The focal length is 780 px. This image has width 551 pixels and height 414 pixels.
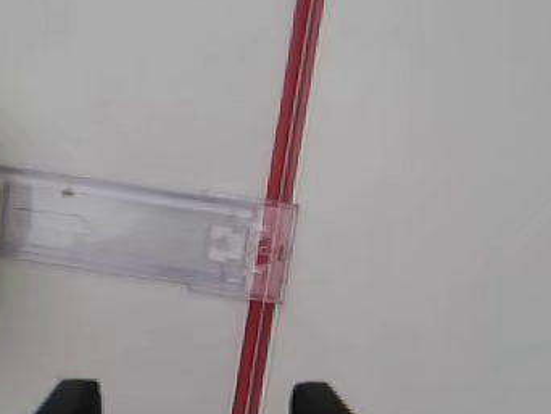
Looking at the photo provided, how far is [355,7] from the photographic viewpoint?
0.993ft

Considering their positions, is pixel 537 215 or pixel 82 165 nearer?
pixel 82 165

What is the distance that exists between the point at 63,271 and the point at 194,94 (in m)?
0.084

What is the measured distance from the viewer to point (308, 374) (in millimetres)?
305

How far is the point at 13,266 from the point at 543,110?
0.210 metres

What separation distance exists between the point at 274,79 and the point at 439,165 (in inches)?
2.78

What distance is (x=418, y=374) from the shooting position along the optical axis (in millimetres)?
310

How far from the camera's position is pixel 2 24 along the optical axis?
28.7 centimetres

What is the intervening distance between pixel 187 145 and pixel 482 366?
14.2 cm

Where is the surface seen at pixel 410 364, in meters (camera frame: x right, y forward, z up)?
(0.052, 0.310, -0.061)

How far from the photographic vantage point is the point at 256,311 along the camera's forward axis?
302mm

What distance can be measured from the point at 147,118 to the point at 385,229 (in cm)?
10.1

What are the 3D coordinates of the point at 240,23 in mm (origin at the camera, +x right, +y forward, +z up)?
(-13, 298, 69)

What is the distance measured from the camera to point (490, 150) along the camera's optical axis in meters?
0.311

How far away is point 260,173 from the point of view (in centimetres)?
30.1

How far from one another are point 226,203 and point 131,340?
2.53 inches

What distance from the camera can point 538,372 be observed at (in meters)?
0.316

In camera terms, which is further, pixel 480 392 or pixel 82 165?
pixel 480 392

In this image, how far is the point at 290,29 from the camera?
0.300 meters

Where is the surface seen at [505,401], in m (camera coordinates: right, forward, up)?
(0.088, 0.315, -0.076)

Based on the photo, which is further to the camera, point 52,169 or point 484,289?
point 484,289
